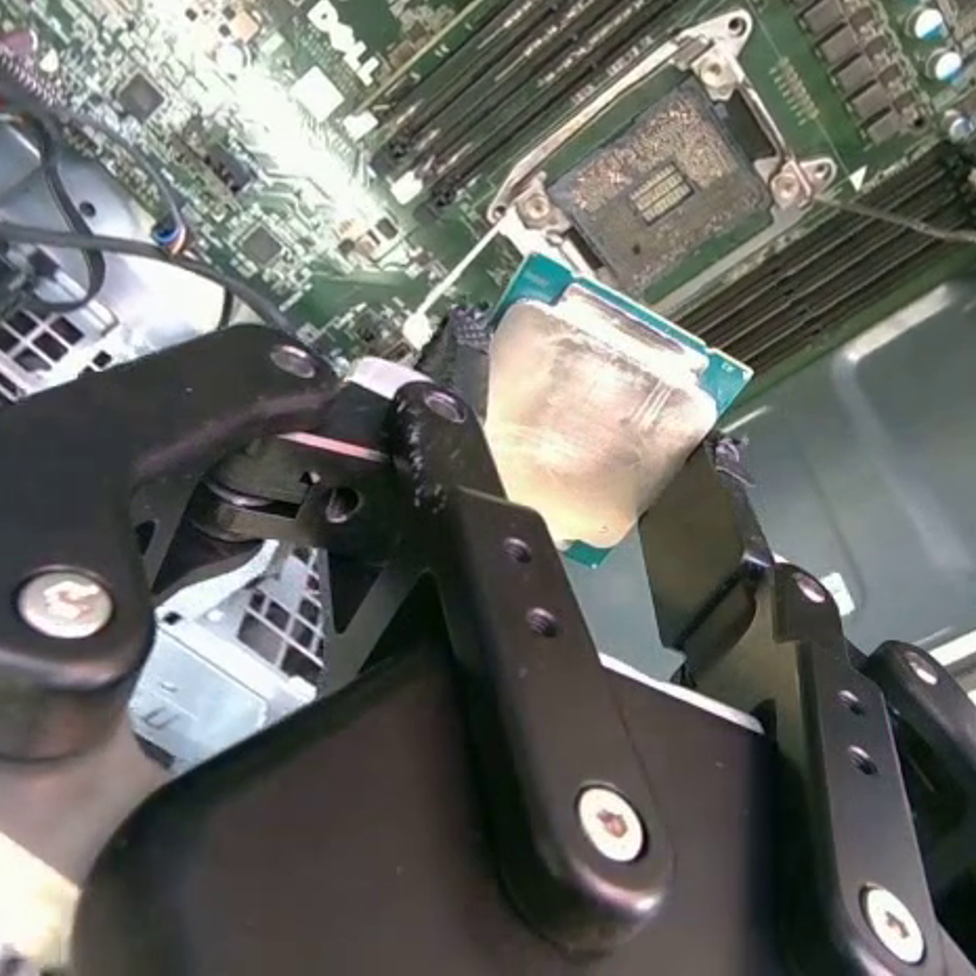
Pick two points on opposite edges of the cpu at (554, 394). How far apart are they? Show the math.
Physical span ≈ 4.1 cm
Edges: (487, 352), (675, 471)
Span in pixels = sqrt((675 - 487)^2 + (471 - 352)^2) = 222 px
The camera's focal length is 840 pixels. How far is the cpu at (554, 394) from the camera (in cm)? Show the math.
Distance = focal length * physical span / span in pixels = 840 * 4.1 / 222 = 15.5 cm
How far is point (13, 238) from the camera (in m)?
0.274
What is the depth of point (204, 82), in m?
0.265
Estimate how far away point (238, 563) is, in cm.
9.9
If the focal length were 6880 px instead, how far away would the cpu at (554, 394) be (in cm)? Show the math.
Distance = focal length * physical span / span in pixels = 6880 * 4.1 / 222 = 127.1 cm
